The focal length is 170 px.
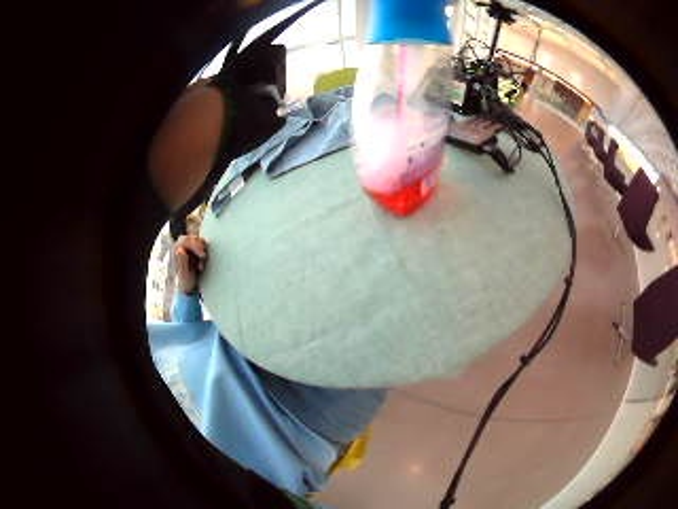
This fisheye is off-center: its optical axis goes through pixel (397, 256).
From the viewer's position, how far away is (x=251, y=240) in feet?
0.586

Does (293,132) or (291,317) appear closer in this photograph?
(291,317)

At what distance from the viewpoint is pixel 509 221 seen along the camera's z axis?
6.60 inches

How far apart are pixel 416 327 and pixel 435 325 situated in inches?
0.60

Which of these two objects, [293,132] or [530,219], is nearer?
[530,219]

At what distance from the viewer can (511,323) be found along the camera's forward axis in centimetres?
12.4

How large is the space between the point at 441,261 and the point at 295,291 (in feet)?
0.456

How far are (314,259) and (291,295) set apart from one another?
4.3 cm

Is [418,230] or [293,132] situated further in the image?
[293,132]

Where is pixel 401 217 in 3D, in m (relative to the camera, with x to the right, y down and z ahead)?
(0.004, -0.039, 0.171)

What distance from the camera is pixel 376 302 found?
0.138 meters

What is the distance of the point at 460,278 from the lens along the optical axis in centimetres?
14.2

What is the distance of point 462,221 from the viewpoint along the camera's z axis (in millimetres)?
164

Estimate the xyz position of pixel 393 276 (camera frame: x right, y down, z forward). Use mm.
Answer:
(-4, 17, 146)

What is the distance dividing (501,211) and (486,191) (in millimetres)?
31

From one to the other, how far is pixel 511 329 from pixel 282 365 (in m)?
0.208

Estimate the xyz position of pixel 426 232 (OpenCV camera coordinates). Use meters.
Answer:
(0.027, -0.023, 0.161)

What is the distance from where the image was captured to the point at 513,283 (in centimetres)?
13.9

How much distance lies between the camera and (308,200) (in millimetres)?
192

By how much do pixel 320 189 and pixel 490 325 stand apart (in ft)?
0.779

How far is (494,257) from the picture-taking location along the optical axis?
150 mm
